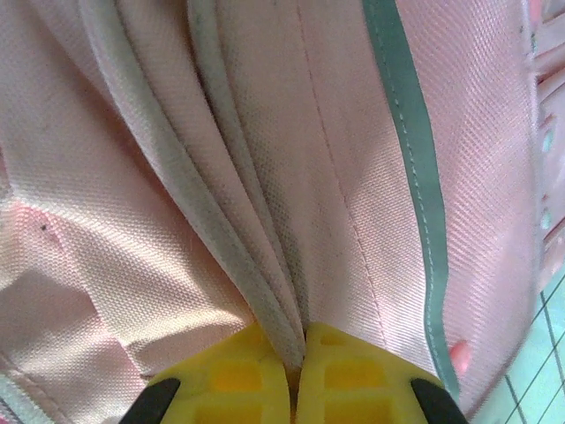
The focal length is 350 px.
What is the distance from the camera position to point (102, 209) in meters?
0.076

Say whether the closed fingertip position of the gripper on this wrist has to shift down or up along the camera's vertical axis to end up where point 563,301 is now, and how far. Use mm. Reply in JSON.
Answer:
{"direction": "down", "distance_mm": 85}

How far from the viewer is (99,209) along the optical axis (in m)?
0.076

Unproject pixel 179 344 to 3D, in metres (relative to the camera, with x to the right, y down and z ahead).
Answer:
(-0.027, 0.035, 0.094)

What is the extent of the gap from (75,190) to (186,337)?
1.84 inches

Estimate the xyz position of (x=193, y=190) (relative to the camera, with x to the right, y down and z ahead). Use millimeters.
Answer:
(-19, -5, 75)

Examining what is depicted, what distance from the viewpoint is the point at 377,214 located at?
122 millimetres

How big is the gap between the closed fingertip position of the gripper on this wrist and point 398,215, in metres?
0.062

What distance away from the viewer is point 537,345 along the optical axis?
17.95 inches

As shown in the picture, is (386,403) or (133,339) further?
(133,339)

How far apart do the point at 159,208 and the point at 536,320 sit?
0.522 meters

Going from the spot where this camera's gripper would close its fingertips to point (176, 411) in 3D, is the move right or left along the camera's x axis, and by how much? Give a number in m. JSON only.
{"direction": "left", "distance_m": 0.018}

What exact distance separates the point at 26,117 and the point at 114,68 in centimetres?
2.1

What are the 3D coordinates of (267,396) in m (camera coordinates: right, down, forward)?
(-0.002, 0.031, 0.060)

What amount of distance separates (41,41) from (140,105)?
24 mm

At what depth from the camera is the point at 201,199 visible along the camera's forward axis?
76 millimetres

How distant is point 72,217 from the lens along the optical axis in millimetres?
76

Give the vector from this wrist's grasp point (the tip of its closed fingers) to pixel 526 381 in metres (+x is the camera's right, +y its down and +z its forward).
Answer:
(0.328, 0.190, 0.369)

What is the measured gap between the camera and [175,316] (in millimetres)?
89

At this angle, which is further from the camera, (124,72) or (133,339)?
(133,339)

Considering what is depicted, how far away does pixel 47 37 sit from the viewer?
71 millimetres

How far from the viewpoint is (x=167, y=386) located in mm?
62

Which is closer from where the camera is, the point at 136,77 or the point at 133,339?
the point at 136,77

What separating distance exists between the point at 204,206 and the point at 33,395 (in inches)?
2.66
